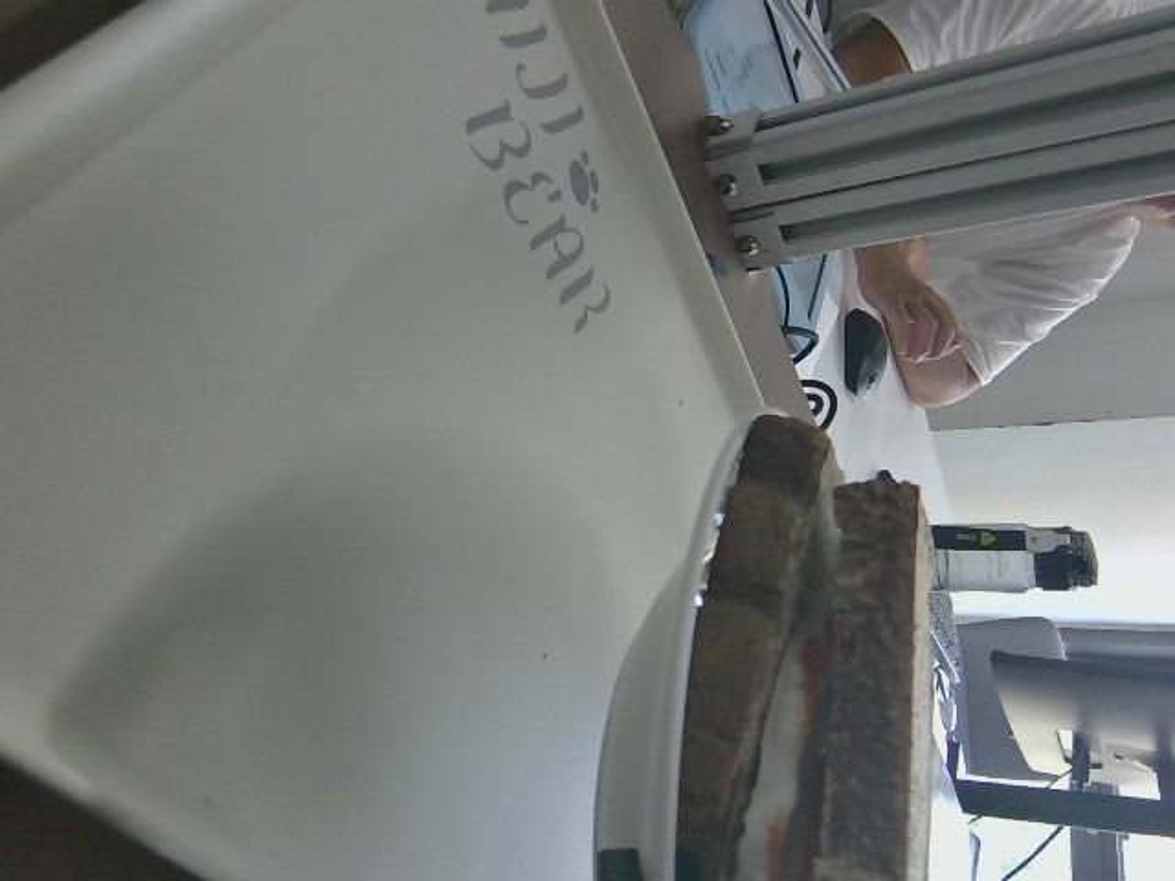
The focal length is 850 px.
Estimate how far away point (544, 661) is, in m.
0.250
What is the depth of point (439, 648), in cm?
21.2
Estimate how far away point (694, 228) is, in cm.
35.9
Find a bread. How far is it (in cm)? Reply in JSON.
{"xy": [805, 738], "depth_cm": 15.2}
